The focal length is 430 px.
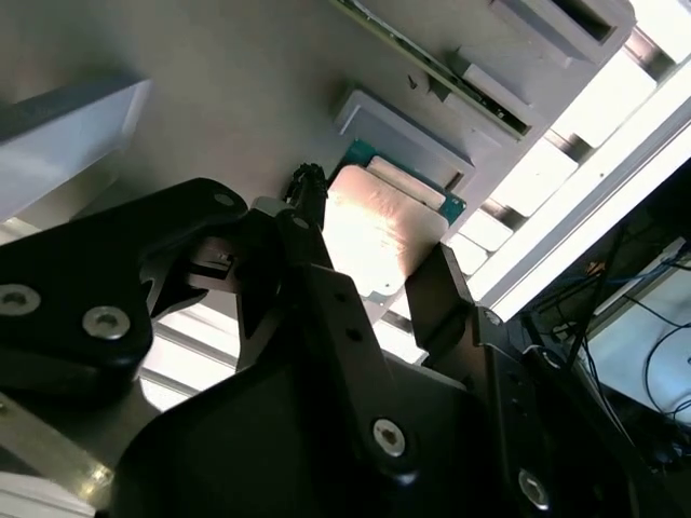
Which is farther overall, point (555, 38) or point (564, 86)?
point (564, 86)

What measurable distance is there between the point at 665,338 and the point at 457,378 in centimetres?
137.4

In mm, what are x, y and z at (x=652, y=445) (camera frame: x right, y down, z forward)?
(1114, 685, 1527)

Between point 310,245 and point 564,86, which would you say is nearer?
point 310,245

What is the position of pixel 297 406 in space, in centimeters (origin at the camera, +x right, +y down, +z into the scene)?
(-0.8, 2.5, 7.2)

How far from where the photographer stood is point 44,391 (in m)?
0.061

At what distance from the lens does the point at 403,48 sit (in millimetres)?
140

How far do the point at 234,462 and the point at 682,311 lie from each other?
1.389 m

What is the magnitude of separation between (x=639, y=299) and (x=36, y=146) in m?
1.298

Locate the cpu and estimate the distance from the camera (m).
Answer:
[378, 227], 0.147 m

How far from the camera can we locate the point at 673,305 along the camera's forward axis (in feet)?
3.599

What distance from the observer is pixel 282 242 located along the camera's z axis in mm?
105

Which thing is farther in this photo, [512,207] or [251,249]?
[512,207]

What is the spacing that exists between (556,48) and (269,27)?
103mm

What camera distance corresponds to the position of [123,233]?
0.278ft

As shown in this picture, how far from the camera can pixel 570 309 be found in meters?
1.179

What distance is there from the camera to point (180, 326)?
24.1 cm

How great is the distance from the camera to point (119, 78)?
6.18 inches
